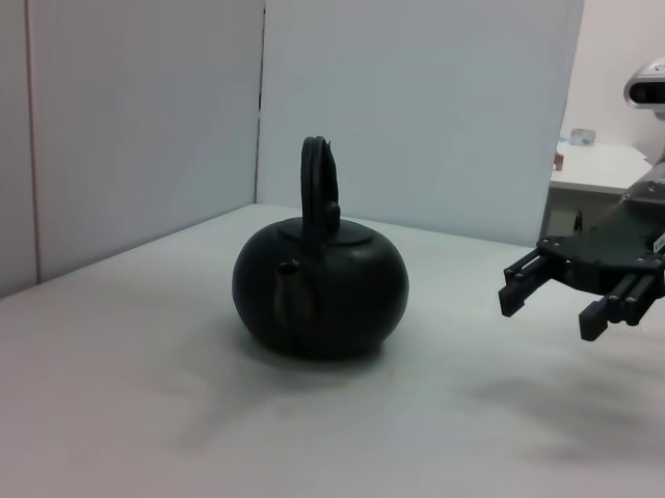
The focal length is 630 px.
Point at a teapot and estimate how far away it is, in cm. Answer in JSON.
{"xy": [322, 280], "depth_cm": 42.1}
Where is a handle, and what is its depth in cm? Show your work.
Position in the image: (322, 213)
Edges: (321, 137), (321, 255)
Size in the image = 255 - 137 = 118 px
Physical size ≈ 8.4 cm
Depth = focal length * physical size / size in the image = 630 * 8.4 / 118 = 44.8 cm
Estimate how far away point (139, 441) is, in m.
0.351
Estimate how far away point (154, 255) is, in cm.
66.2
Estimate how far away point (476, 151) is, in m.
0.806
